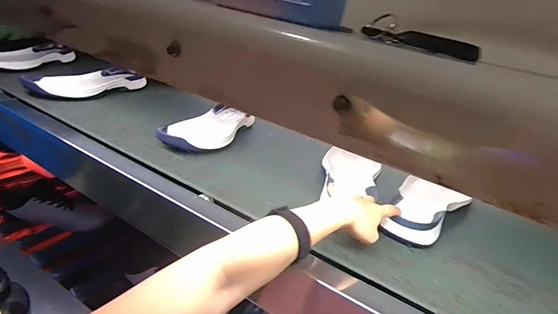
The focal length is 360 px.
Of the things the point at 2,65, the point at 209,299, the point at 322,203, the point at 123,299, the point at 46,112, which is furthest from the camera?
the point at 2,65

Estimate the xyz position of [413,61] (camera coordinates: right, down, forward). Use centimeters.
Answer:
(9.5, -6.8, 25.6)

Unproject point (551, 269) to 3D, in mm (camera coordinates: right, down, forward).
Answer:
(496, 205, 655)

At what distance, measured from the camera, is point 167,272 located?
12.93 inches

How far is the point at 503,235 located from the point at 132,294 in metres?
0.686

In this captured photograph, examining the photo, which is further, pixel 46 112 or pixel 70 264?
pixel 70 264

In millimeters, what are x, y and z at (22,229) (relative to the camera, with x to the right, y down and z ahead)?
(-867, 246, 1217)

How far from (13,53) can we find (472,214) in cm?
134.5

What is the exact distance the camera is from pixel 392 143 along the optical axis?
0.826 ft

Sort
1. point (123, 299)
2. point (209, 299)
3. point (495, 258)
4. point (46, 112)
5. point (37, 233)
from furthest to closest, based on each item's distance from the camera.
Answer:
point (37, 233)
point (46, 112)
point (495, 258)
point (209, 299)
point (123, 299)

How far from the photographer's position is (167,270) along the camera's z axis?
1.082 feet

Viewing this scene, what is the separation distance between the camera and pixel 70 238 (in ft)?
3.787

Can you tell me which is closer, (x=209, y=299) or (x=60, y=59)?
(x=209, y=299)

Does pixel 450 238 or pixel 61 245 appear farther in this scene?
pixel 61 245

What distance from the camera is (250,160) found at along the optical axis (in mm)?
821

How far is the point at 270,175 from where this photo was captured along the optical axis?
820 millimetres

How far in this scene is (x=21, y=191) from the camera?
115.5 centimetres

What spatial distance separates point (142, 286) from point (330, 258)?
0.280 m

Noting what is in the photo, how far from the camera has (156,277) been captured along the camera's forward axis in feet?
1.057

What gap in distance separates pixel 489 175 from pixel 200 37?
10.18 inches

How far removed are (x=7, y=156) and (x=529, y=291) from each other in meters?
1.705

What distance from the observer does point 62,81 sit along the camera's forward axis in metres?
0.973

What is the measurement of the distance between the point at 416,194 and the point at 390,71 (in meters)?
0.510
